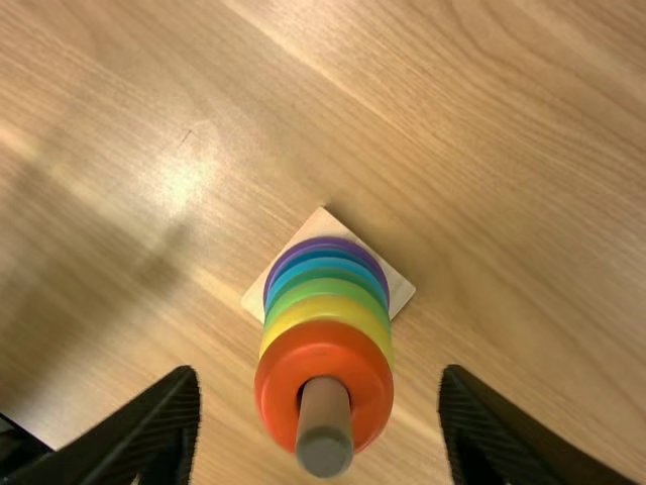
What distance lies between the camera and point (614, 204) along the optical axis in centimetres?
26.2

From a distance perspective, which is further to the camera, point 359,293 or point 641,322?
point 641,322

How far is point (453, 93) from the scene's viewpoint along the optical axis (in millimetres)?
258

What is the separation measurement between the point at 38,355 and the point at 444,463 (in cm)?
31.1

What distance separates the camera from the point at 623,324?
0.271 meters

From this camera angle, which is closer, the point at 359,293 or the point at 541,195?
the point at 359,293

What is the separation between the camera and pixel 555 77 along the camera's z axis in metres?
0.255

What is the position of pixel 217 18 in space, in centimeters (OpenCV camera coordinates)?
(-6.6, -15.0, 25.9)

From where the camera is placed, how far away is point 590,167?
26.0 cm

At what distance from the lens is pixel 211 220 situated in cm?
27.3

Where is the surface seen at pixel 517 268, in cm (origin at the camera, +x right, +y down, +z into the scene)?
(13.9, 1.7, 27.0)

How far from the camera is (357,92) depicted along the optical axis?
261 millimetres

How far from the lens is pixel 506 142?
0.855 feet

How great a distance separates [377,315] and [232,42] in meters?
0.210

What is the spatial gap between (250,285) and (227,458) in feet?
0.440

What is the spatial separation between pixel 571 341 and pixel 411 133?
18.4cm

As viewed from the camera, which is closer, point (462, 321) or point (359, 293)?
point (359, 293)

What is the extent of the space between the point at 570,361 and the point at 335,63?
0.867ft

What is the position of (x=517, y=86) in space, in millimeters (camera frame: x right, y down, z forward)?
(132, -104, 256)

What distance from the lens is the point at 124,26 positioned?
261 millimetres

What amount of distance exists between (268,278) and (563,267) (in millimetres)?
202
